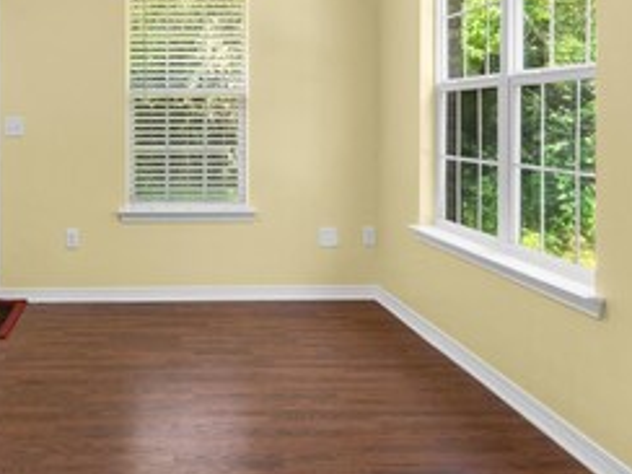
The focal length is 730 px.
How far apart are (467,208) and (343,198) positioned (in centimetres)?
105

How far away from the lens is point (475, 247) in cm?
356

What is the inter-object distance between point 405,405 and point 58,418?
4.49ft

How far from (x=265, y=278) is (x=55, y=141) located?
156 cm

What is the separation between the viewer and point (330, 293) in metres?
4.83

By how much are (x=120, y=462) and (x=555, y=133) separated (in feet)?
6.57

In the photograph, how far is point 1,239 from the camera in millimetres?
4264

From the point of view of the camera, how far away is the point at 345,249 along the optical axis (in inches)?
189

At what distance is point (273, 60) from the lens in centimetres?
450

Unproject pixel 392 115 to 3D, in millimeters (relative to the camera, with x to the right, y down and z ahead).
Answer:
(424, -742, 4496)

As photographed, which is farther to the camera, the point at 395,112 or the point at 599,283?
the point at 395,112

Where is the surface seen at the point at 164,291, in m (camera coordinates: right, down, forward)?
(-0.96, 0.33, 4.56)

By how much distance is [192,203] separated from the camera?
180 inches

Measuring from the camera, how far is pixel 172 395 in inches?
121

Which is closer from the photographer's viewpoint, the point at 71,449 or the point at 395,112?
the point at 71,449

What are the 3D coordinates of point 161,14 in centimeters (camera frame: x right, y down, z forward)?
(-95, -138, 432)

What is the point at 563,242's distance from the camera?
3.07m

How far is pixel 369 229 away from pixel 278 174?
0.66 meters

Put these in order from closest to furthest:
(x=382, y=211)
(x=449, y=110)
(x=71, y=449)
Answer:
(x=71, y=449)
(x=449, y=110)
(x=382, y=211)

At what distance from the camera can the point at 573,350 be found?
9.45 feet

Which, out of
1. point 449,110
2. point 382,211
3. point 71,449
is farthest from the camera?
point 382,211

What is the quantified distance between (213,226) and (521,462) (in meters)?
2.33
